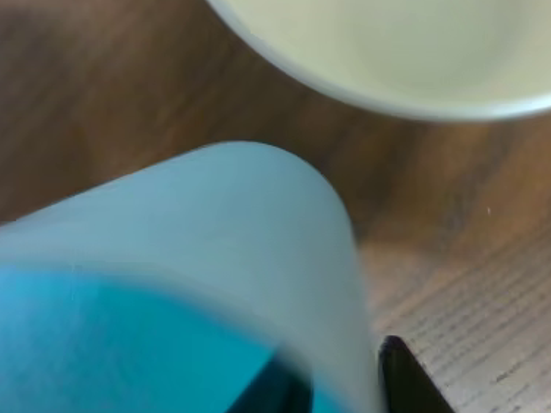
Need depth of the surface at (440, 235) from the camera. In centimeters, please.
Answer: Maybe 13.1 centimeters.
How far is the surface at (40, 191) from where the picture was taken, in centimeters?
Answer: Estimated at 16.6 centimeters.
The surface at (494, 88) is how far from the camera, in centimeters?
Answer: Roughly 12.3 centimeters.
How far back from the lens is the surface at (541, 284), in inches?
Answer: The depth is 4.9 inches.
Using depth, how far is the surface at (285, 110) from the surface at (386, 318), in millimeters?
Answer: Looks like 68 millimeters.
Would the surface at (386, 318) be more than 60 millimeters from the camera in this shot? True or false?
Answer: True
